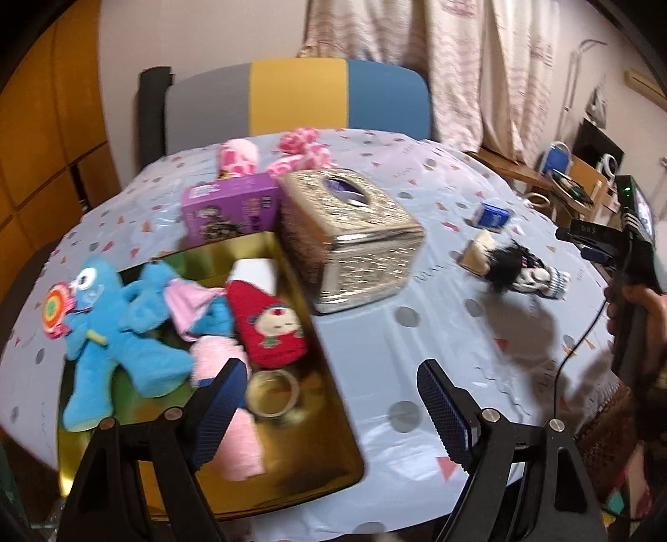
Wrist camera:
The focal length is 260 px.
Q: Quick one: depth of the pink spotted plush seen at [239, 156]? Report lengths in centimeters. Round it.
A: Maybe 34cm.
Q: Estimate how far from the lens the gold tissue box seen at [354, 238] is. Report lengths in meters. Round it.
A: It's about 0.22m away.
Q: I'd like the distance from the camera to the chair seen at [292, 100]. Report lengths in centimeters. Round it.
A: About 77cm from the camera.
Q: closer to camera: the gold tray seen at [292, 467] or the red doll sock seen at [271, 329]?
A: The gold tray, I think.
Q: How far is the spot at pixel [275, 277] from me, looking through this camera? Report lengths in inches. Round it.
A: Roughly 11in from the viewpoint.
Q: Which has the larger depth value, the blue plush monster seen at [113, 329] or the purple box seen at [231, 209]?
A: Looks like the purple box.
